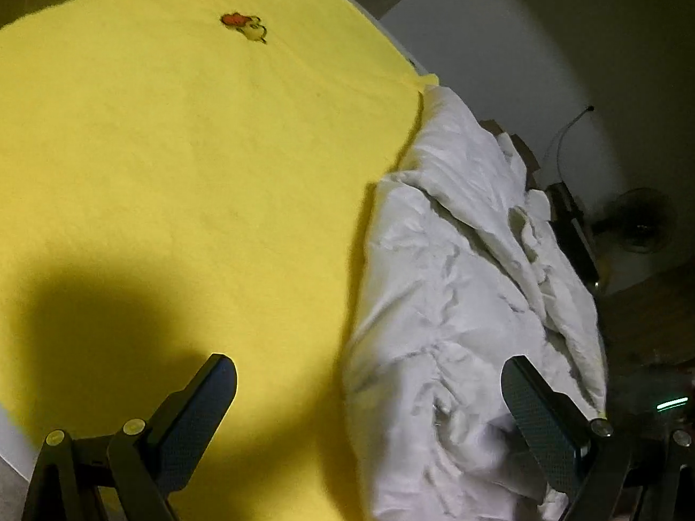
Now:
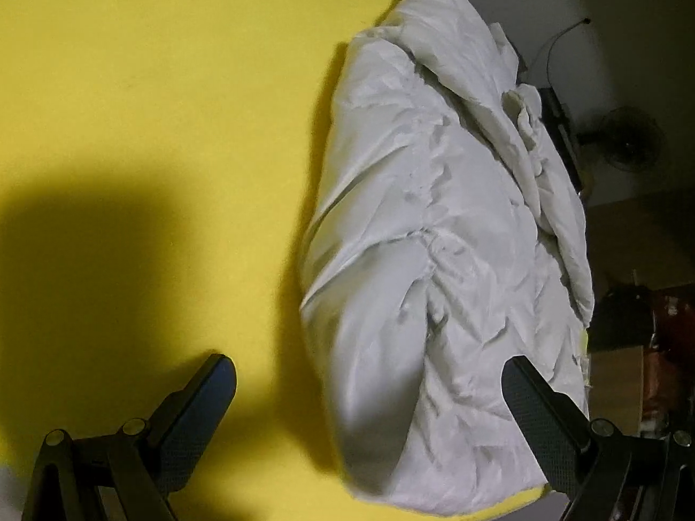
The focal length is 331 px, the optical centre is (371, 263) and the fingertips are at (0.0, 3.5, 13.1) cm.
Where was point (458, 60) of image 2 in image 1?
[466, 193]
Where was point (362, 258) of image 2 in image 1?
[387, 369]
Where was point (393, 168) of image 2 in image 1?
[413, 300]
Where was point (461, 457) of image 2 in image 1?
[466, 520]
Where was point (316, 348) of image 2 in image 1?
[353, 433]
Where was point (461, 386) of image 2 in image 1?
[467, 464]
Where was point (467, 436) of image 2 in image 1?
[473, 508]
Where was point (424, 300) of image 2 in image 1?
[432, 398]
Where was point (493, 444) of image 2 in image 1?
[498, 517]
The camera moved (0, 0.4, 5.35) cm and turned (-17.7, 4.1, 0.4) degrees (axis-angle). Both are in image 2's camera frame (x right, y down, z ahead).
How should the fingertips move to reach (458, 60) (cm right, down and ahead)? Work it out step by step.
In image 1: (466, 193)
Lens distortion: too large to triangulate
Estimated depth ≈ 21.2 cm
Right of the camera ≈ 6.7 cm
Down from the camera ≈ -15.6 cm
Offset = (right, down, depth) - fingertips = (6.7, -15.6, 21.2) - (0.0, 3.5, 13.1) = (6.7, -19.1, 8.1) cm
Between the fingers? no
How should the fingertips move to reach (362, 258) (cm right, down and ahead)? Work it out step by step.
In image 1: (387, 369)
Lens distortion: small
With the camera's turn undone = (387, 369) rotated by (17.7, -4.1, -0.4) degrees = (363, 263)
Disparity in y = 263 - 258 = 5 px, too small to triangulate
Estimated depth ≈ 13.2 cm
Right of the camera = (x - centre x) × depth / focal length = (362 - 371) × 13.2 / 331 = -0.4 cm
Down from the camera = (y - centre y) × depth / focal length = (258 - 263) × 13.2 / 331 = -0.2 cm
Offset = (right, down, depth) - fingertips = (-0.4, -0.2, 13.2) - (0.0, 3.5, 13.1) = (-0.4, -3.7, 0.1) cm
Between the fingers? no
